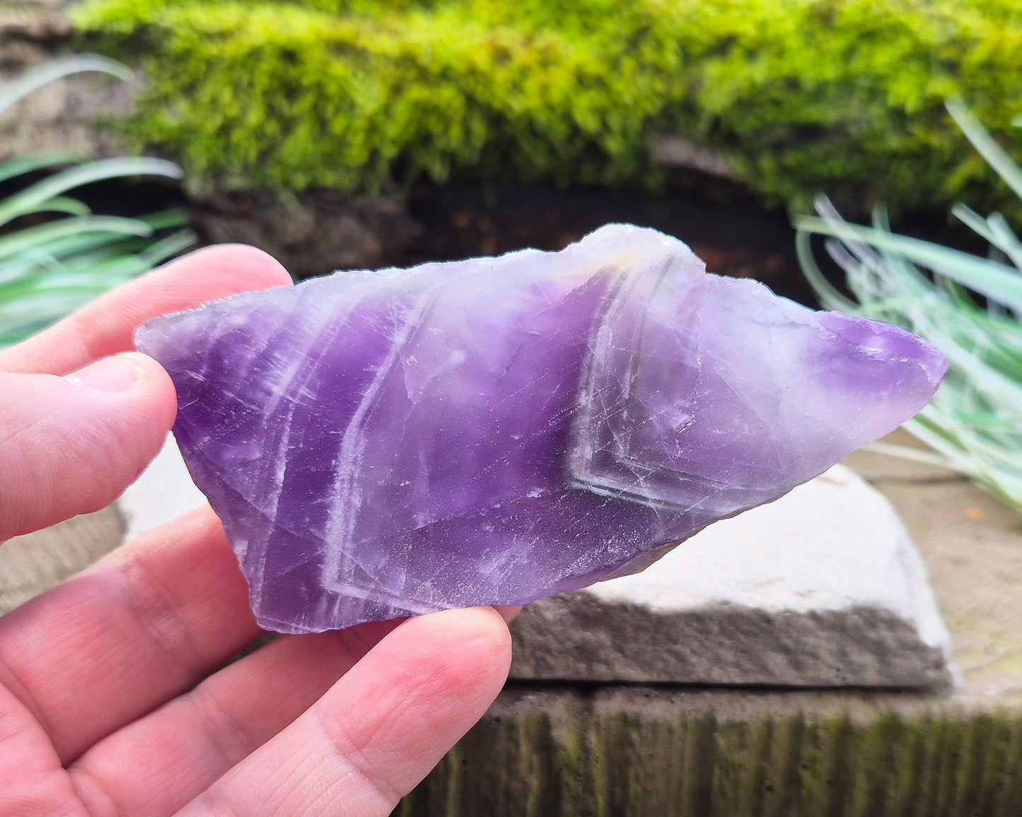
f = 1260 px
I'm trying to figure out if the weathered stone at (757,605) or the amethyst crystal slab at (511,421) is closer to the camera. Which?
Closer: the amethyst crystal slab
